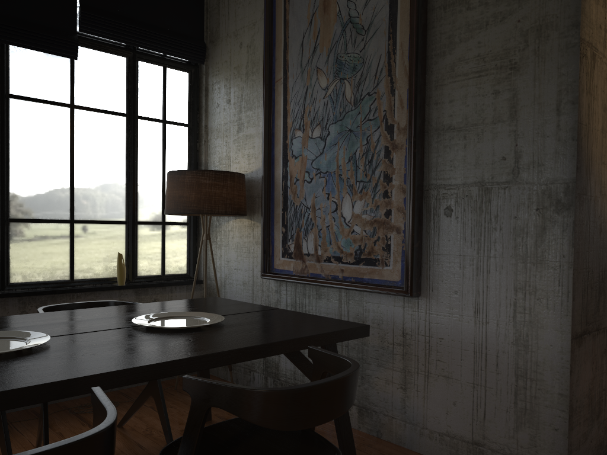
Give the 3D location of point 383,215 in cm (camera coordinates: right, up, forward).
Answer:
(58, 21, 382)

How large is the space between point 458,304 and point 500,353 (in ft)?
1.31

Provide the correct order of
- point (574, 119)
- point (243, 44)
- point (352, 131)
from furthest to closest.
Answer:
point (243, 44), point (352, 131), point (574, 119)

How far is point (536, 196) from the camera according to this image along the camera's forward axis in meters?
3.08

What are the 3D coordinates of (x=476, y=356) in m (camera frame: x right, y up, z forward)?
(1.11, -0.72, 3.37)

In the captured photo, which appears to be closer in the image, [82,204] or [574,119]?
[574,119]

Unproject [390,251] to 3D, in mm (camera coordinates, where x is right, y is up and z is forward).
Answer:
(625, -51, 3780)

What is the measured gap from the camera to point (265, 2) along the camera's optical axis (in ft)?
15.3

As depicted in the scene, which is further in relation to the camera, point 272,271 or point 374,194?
point 272,271

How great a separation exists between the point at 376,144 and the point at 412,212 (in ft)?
2.08

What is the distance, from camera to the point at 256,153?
498 centimetres

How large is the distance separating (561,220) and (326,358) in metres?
1.60

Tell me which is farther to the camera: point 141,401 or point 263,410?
point 141,401

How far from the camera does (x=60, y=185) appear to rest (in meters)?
4.68

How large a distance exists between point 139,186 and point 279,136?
1560 millimetres

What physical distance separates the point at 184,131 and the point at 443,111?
2973 mm

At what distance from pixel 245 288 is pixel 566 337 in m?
2.99

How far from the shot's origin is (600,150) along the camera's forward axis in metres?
3.19

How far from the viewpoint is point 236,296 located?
206 inches

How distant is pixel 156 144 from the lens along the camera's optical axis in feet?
17.4

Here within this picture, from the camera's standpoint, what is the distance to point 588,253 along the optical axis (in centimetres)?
310

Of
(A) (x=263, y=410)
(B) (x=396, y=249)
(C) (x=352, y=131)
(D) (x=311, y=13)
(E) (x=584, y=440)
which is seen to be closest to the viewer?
(A) (x=263, y=410)

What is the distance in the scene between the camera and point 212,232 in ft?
18.2
